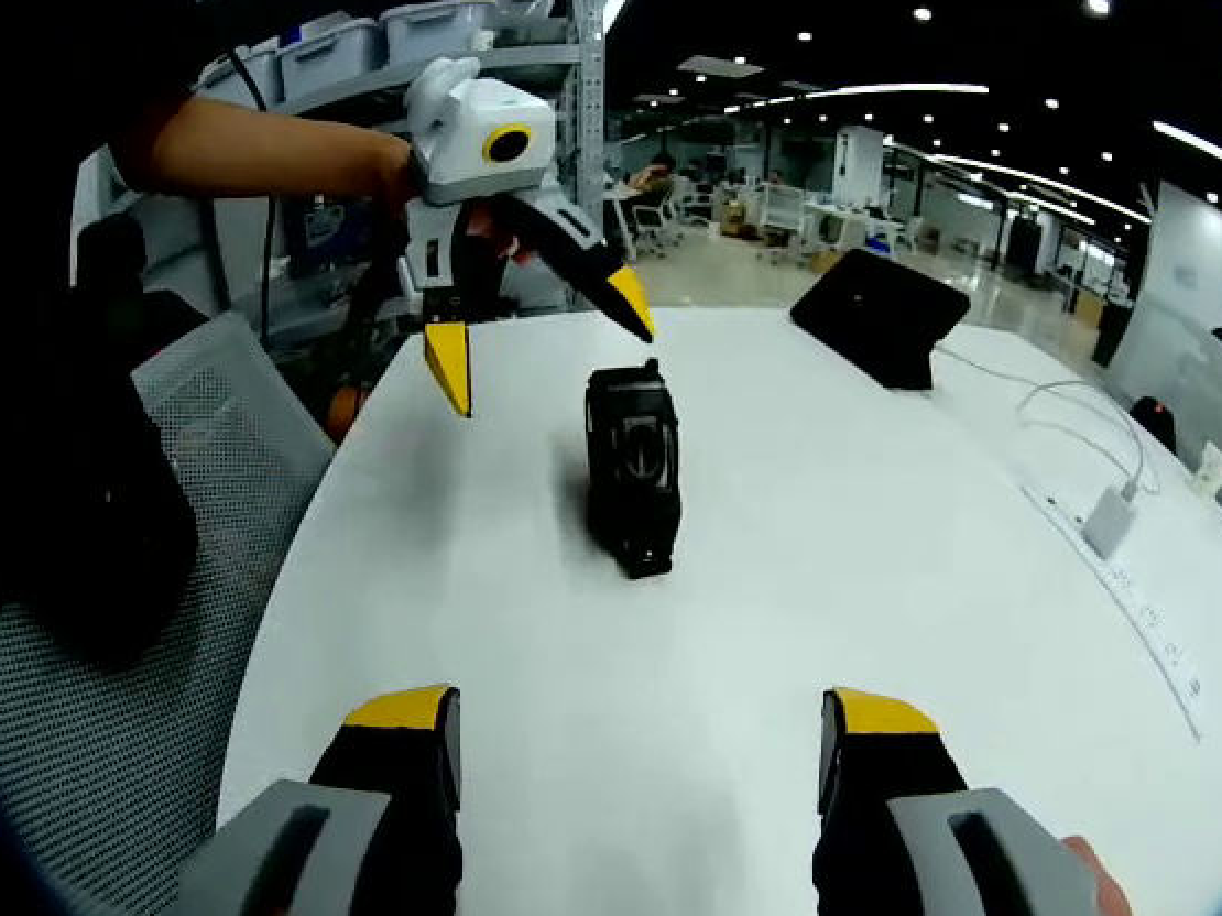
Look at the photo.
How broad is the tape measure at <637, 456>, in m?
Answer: around 0.048m
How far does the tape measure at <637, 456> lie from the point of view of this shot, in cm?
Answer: around 23.3cm
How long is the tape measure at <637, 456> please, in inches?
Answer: around 4.4in
